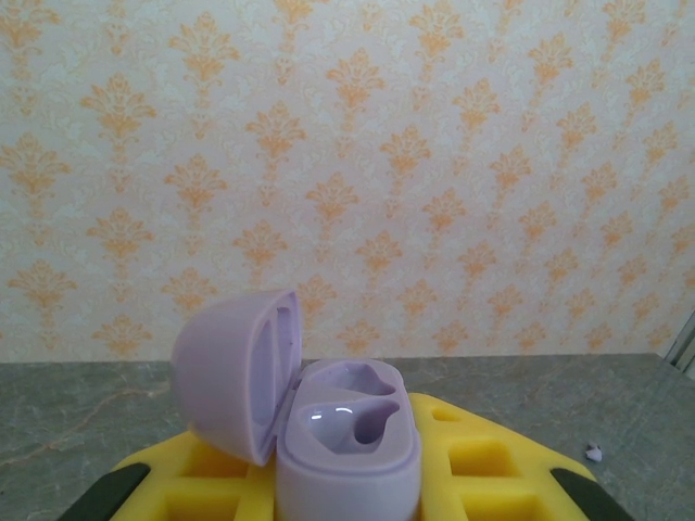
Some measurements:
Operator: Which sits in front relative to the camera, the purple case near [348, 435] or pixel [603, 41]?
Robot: The purple case near [348, 435] is in front.
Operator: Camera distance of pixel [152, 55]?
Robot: 37.1cm.
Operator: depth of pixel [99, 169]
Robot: Roughly 40.1cm.
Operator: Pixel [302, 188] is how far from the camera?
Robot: 46.1cm from the camera.
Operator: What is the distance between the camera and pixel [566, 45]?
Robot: About 46.3cm.
